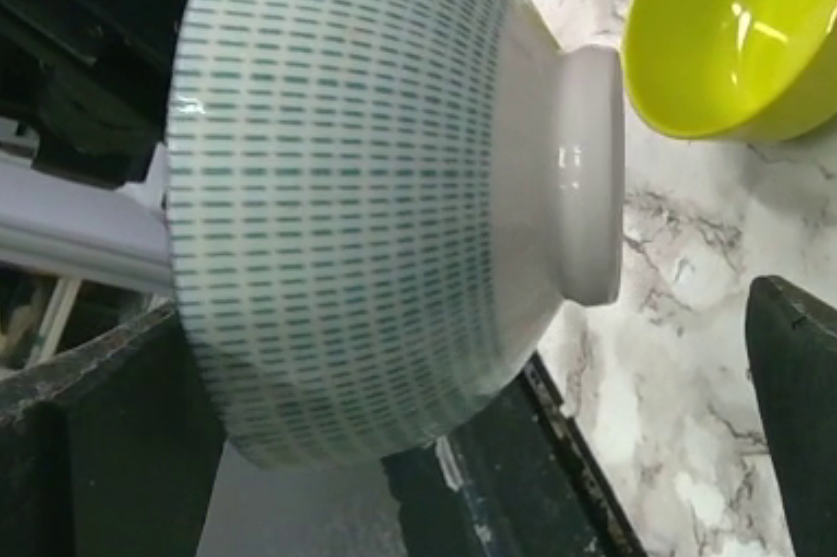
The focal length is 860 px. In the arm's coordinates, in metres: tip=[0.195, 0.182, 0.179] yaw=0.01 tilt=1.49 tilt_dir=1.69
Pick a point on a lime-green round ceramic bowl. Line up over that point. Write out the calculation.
Lime-green round ceramic bowl: at (765, 9)
Where the gripper would land: (526, 303)
Offset right in the picture ≈ -0.036 m (measured in the arm's xy plane; from this camera angle, the point appears right of the landing spot)
Offset up in the picture ≈ 0.184 m
Picture right, in the arm's axes = (cos(yaw), sin(yaw)) = (cos(0.01), sin(0.01)) = (1.000, 0.010)
Picture up, in the arm's axes = (-sin(yaw), cos(yaw)) = (-0.010, 1.000)
Move = offset right × picture right + offset up × picture up = -0.036 × (1.000, 0.010) + 0.184 × (-0.010, 1.000) = (-0.038, 0.184) m
Goal = tip + move = (0.195, 0.182) + (-0.038, 0.184) = (0.157, 0.366) m
Length of the move = √((-0.038)² + 0.184²) = 0.188 m
Lined up already (within 0.02 m)? 0.188 ≥ 0.02, so no
